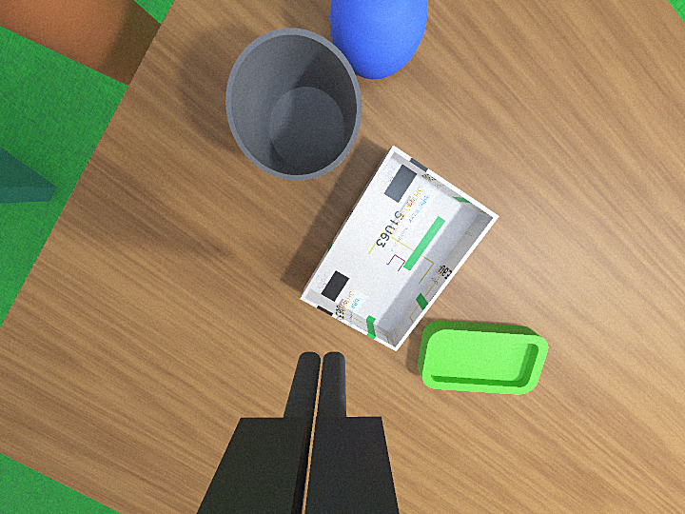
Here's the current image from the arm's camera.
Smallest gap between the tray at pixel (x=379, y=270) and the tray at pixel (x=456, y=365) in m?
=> 0.023
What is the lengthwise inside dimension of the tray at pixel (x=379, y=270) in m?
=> 0.126
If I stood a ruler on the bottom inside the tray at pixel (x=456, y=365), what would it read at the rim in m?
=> 0.008
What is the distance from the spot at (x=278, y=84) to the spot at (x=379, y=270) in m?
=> 0.154
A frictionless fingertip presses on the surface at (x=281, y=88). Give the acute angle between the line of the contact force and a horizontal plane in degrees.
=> 11
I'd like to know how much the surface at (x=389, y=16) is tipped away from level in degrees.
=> 23
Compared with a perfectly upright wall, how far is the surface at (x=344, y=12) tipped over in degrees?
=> 43
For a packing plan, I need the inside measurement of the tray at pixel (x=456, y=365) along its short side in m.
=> 0.046
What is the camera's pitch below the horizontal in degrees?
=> 75
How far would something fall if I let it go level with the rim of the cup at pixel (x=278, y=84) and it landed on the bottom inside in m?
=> 0.050
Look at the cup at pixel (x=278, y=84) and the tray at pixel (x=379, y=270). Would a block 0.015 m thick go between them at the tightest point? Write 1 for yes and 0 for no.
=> 1
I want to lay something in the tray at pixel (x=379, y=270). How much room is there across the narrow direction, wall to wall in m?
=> 0.086
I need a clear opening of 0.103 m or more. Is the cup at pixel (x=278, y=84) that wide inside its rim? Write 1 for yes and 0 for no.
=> 0
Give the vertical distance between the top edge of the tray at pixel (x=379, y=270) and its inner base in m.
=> 0.022
